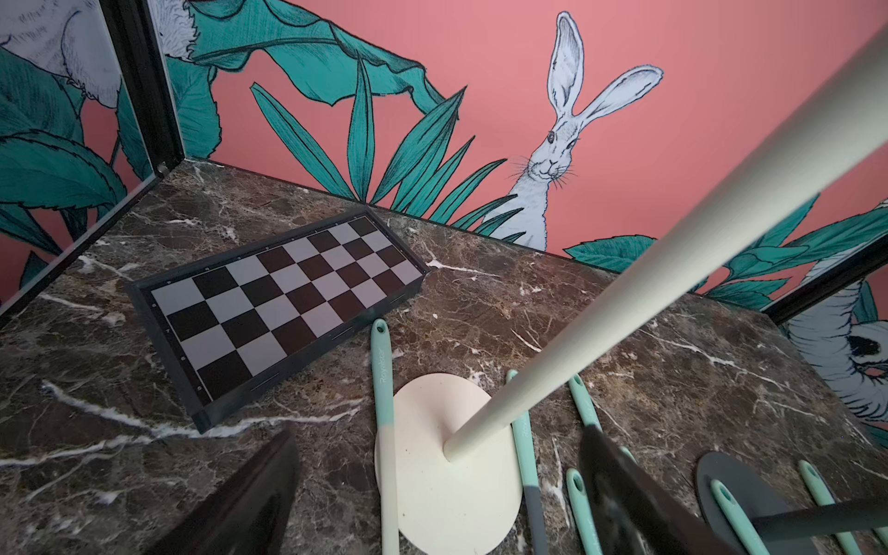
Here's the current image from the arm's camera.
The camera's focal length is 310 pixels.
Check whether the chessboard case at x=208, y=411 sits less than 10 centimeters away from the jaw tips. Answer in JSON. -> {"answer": false}
